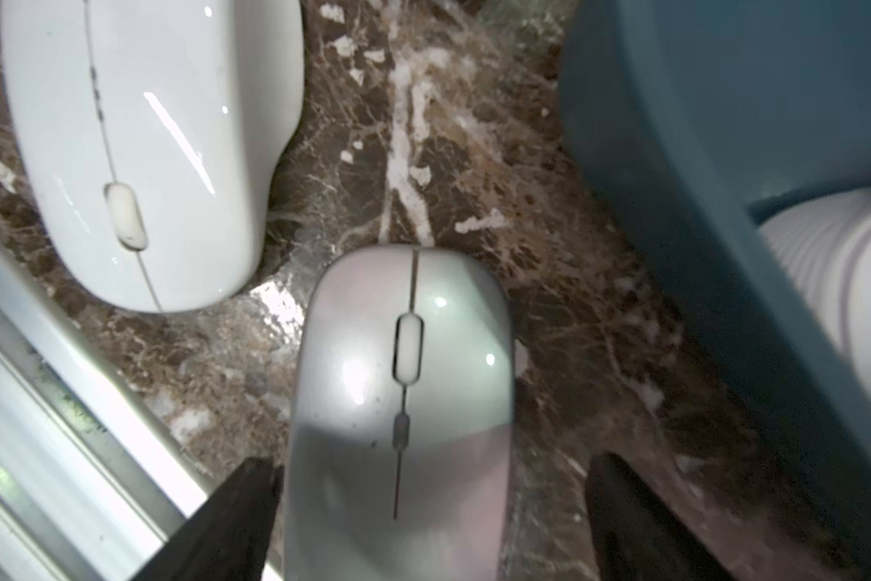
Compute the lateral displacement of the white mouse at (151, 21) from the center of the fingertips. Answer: 0.06 m left
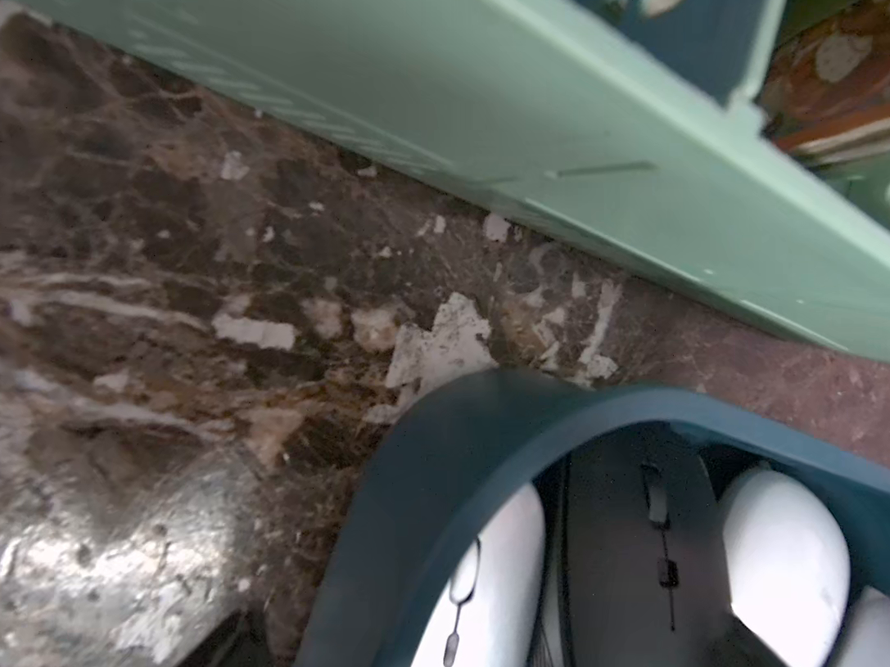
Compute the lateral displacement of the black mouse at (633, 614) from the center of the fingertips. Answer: 0.04 m right
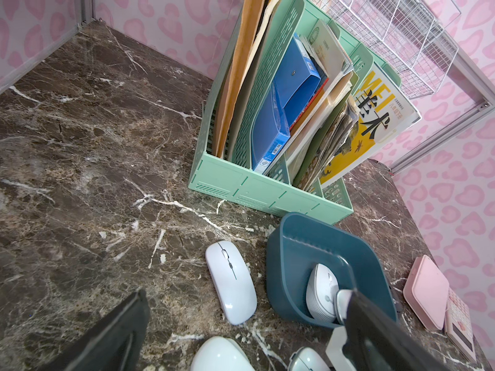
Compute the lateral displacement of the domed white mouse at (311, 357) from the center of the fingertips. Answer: 0.08 m right
